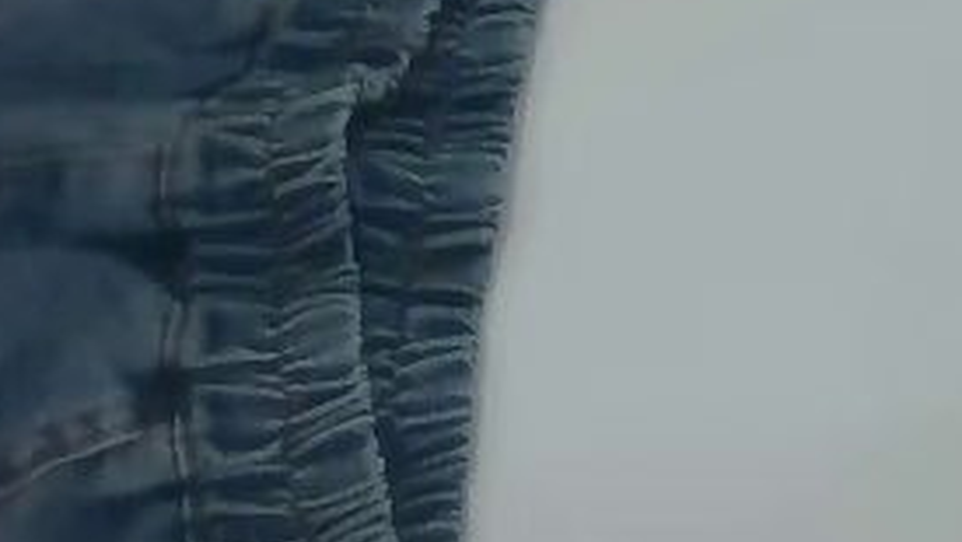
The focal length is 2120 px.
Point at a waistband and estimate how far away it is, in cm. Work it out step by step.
Pixel: (341, 323)
Edge pixels: (184, 257), (478, 304)
Apparent size = √((478 - 184)² + (304 - 257)²) = 298 px
Real size ≈ 6.6 cm
Depth = focal length × real size / apparent size = 2120 × 6.6 / 298 = 47.0 cm
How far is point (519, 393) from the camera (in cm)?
46.9
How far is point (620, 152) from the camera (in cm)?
50.5
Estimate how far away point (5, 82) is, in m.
0.506
